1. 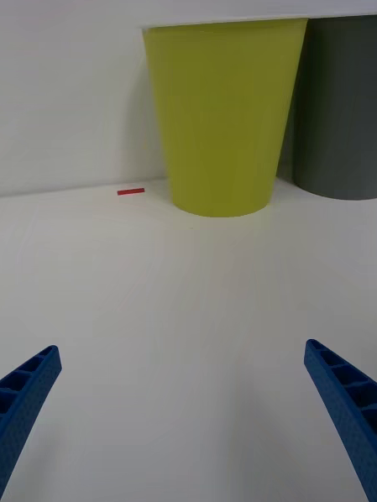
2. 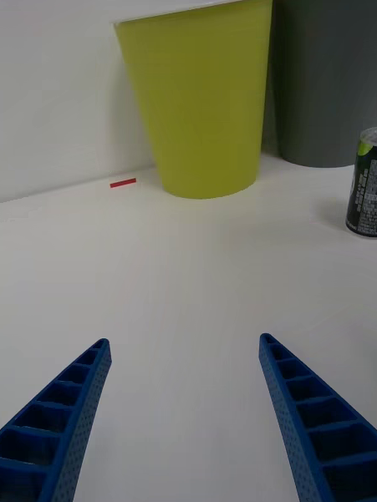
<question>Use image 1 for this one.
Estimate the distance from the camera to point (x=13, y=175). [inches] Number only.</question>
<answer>21.8</answer>
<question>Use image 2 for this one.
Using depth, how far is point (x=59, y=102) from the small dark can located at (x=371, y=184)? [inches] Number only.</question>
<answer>18.1</answer>
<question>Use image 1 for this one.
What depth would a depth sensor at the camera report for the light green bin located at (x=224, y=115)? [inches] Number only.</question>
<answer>15.1</answer>
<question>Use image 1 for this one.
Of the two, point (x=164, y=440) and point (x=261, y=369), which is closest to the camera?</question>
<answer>point (x=164, y=440)</answer>
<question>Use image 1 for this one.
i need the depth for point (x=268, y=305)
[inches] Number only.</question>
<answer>12.3</answer>
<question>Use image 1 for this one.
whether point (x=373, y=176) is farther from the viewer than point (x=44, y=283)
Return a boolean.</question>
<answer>True</answer>
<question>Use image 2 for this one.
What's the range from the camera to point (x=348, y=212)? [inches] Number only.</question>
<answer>14.3</answer>
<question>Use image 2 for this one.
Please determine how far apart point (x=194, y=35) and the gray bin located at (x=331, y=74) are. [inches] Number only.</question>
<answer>7.8</answer>
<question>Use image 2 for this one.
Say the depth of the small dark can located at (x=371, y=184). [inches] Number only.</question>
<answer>12.6</answer>
